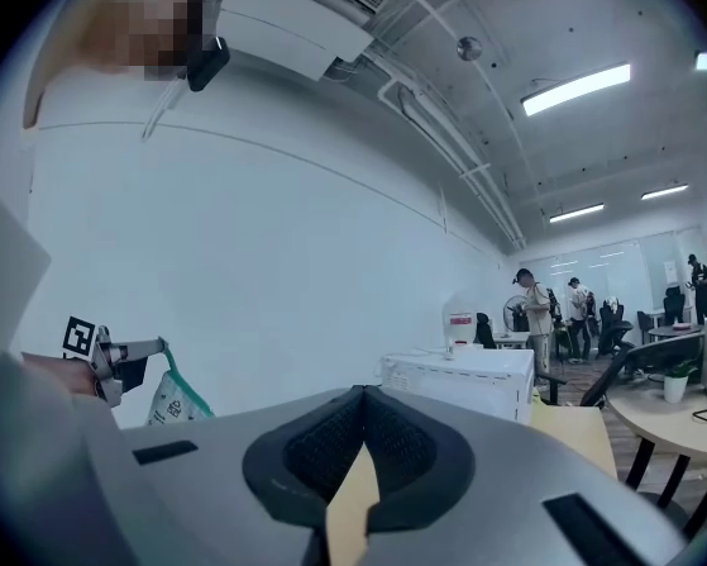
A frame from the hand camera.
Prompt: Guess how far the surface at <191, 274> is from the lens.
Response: About 26.9in

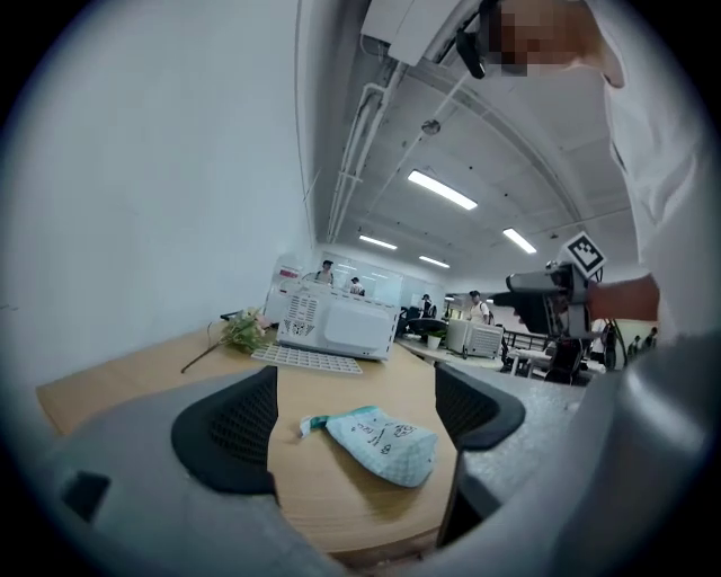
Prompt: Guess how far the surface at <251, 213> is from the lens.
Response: About 35.8in

